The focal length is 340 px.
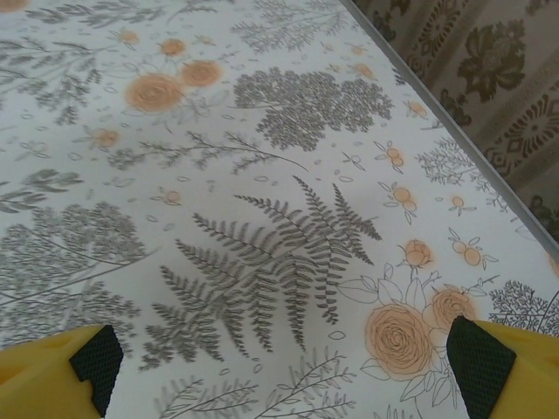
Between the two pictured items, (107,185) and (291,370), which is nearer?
(291,370)

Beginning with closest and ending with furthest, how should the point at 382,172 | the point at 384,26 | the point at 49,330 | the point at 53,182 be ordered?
the point at 49,330
the point at 53,182
the point at 382,172
the point at 384,26

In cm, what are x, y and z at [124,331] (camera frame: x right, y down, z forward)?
(-8.1, 6.3, 17.4)

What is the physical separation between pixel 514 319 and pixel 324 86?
0.218 m

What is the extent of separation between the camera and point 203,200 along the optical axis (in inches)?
8.57

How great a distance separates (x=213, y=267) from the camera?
0.197 meters

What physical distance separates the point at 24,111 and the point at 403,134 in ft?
0.909

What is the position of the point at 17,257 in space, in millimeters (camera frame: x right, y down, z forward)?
(-145, 26, 184)

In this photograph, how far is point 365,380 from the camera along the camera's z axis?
17.8cm

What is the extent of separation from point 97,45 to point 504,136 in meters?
0.361

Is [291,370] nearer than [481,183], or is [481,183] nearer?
[291,370]

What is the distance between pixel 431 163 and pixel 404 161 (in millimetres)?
22

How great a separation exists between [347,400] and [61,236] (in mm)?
180

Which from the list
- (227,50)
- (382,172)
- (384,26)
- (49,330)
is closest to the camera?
(49,330)

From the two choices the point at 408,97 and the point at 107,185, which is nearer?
the point at 107,185

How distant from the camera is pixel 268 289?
195 mm

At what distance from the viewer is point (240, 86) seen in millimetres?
274

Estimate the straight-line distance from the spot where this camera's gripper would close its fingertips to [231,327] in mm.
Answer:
97

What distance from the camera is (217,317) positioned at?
0.184 m

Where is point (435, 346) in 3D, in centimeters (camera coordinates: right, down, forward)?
(8.7, 7.8, 19.2)

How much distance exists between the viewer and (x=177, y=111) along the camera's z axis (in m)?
0.252

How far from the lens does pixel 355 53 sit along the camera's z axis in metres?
0.317

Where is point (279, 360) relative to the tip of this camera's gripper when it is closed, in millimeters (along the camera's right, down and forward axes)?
(-3, 44, 84)

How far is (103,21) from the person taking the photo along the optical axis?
28.7 centimetres

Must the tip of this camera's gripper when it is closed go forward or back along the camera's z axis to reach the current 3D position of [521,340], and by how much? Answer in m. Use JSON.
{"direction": "back", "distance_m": 0.018}

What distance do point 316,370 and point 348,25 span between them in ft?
1.035

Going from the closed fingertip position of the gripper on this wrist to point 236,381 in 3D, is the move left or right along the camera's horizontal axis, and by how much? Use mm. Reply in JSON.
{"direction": "left", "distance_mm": 24}
